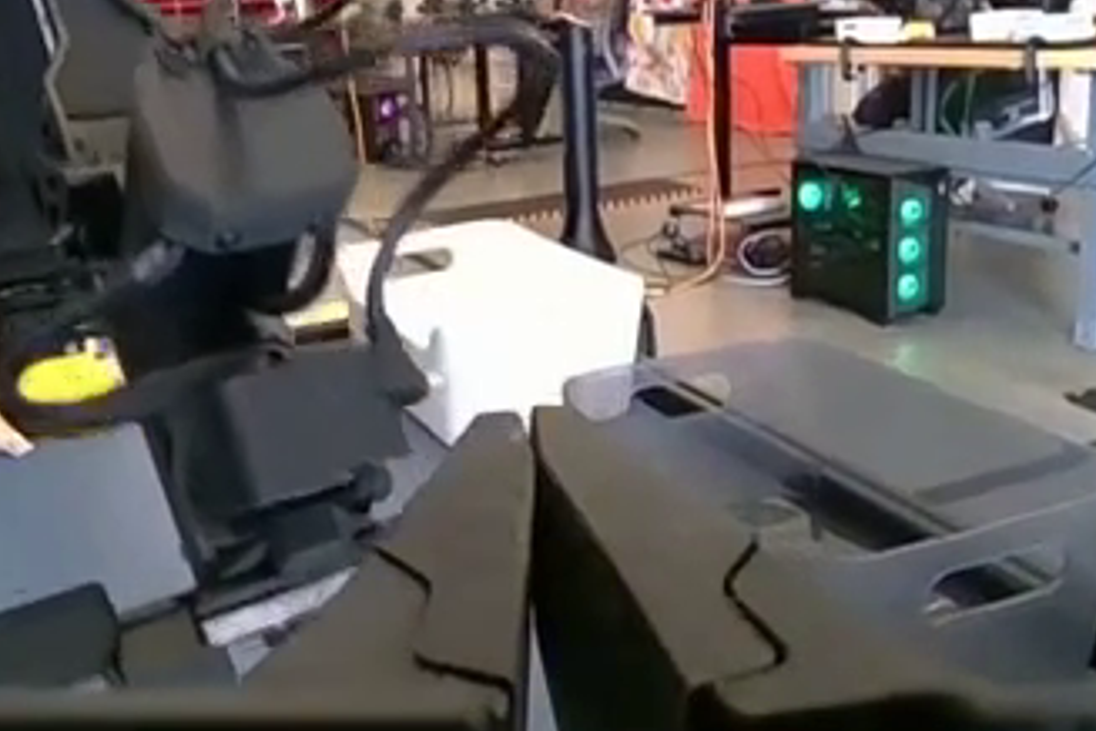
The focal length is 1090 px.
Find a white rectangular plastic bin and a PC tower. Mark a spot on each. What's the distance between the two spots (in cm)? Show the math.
White rectangular plastic bin: pixel (554, 333), depth ≈ 63.7 cm
PC tower: pixel (866, 202), depth ≈ 356.7 cm
Gap in the image plane ≈ 146.9 cm
Depth gap = 356.7 - 63.7 = 293.0 cm
Straight-line distance = √(gap in the image plane² + depth gap²) = √(146.9² + 293.0²) = 327.8 cm
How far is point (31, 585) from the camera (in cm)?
54.2
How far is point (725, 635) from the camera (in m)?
0.06
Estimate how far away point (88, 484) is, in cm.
66.4
